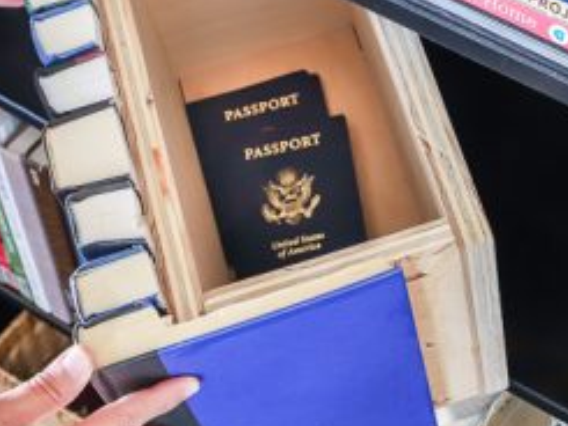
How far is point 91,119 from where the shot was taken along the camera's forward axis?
106 centimetres

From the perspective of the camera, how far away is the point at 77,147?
1.06 m

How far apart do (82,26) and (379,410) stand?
0.35 metres

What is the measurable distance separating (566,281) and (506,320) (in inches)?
2.4

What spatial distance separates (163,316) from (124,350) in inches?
1.6

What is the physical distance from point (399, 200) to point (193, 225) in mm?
186

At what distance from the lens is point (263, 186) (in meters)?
1.25

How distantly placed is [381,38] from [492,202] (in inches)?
7.9

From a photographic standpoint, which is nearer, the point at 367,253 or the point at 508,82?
the point at 367,253

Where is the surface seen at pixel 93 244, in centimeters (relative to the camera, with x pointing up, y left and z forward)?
(-2, 13, 104)

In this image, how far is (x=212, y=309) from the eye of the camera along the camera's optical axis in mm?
1021

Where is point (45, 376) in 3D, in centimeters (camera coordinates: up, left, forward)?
(-12, 17, 112)

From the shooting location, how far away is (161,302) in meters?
1.02

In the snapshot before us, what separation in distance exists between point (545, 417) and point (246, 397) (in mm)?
310

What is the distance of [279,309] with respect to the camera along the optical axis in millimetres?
1012

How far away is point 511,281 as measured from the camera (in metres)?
1.20

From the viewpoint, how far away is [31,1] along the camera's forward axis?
1.09 metres

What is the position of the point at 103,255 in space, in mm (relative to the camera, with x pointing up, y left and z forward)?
(-28, 120, 1027)

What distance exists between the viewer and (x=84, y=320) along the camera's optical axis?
104 cm

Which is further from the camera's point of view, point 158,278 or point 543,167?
point 543,167

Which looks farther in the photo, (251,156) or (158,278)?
(251,156)
